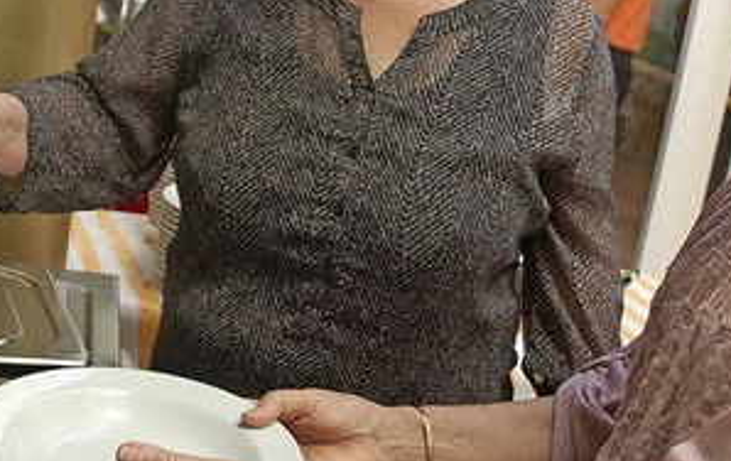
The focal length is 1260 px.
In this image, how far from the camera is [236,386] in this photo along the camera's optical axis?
1204mm

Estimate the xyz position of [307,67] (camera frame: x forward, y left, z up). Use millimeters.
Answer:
(1193, 55, 155)

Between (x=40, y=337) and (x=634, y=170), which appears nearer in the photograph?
(x=40, y=337)

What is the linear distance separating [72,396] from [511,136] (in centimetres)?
46

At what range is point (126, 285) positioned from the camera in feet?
6.19

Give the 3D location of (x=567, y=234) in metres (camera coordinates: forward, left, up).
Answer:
(1.25, -0.20, 0.00)

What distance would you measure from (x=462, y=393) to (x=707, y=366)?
50cm

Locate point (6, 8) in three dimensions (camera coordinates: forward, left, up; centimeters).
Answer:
(156, 45, 28)

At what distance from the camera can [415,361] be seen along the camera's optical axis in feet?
3.93

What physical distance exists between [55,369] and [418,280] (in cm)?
34

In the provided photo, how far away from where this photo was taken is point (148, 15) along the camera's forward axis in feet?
4.22

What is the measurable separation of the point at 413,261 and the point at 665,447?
414 mm

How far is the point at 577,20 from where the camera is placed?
1.24m

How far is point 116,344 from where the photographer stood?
4.27 feet

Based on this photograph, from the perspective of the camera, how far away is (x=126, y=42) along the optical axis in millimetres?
1279

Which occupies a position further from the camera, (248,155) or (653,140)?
(653,140)

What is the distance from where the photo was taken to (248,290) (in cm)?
119

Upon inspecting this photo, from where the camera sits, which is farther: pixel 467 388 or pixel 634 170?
pixel 634 170

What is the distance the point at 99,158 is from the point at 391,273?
34 centimetres

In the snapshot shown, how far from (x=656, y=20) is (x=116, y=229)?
247cm

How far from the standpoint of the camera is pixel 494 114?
118 cm
